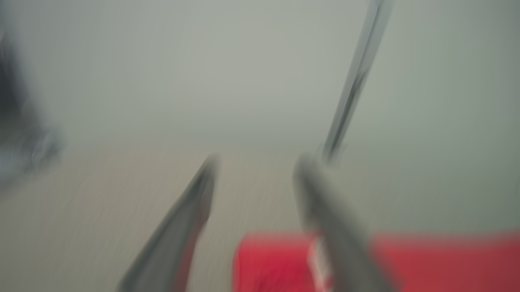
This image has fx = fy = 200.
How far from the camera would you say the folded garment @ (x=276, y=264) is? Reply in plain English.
The camera is 18.3 centimeters from the folded garment @ (x=276, y=264).
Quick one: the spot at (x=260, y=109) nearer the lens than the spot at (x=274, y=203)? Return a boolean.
False
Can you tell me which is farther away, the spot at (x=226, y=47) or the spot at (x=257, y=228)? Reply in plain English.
Probably the spot at (x=226, y=47).
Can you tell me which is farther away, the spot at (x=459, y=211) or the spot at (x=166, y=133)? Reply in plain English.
The spot at (x=166, y=133) is the farther one.
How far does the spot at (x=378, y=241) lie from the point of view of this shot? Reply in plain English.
Estimated at 21.8 centimeters.
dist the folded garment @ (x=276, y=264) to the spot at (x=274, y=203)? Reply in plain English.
They're about 9.5 centimeters apart.
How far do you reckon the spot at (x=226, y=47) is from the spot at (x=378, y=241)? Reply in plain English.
Approximately 57.4 centimeters.
